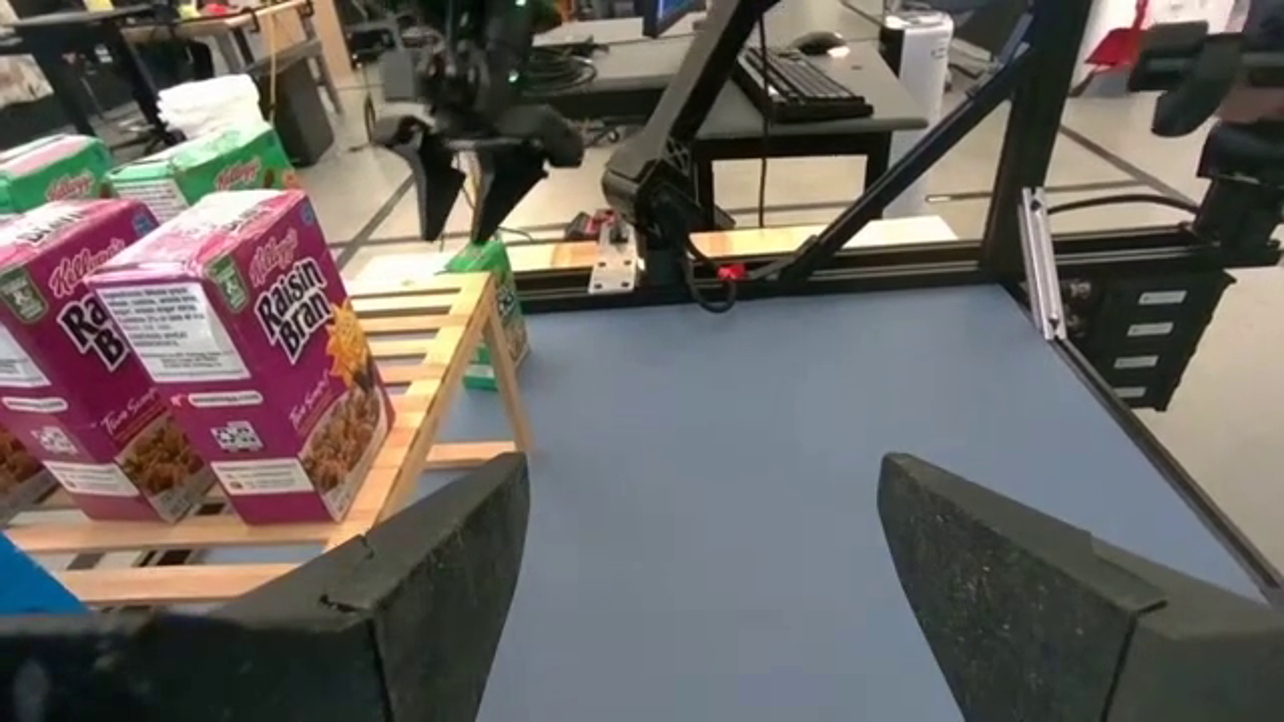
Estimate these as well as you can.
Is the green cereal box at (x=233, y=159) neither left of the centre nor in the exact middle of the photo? No
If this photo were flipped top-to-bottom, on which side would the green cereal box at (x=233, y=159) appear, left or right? Left
